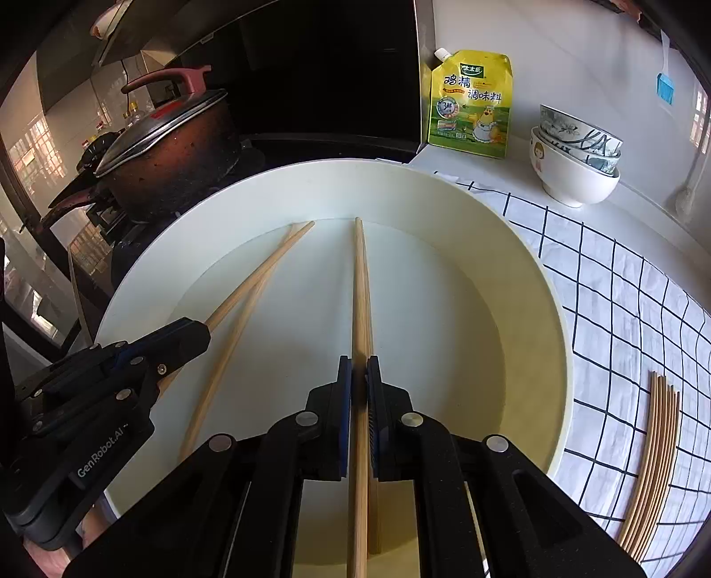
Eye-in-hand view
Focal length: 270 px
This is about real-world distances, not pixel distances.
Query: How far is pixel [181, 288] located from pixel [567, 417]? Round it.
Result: 28 cm
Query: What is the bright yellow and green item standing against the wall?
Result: It is a spouted packet of seasoning with Chinese lettering on it.
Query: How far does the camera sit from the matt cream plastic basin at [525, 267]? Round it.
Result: 13 cm
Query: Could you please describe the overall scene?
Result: The scene appears to be a kitchen, in which black grippers are positioned over a large, pale, round vessel with slender wooden sticks in it. A lidded cooking pot stands at the upper left, while stacked bowls and a packet are on the counter behind. At the right, further wooden sticks rest on a white cloth with a dark grid pattern.
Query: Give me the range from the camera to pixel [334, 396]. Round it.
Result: 9 cm
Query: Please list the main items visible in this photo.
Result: Basin, chopsticks, grippers, lidded pot, bowls, yellow pouch, checked cloth.
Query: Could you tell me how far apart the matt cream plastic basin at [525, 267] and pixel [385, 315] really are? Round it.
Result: 9 cm
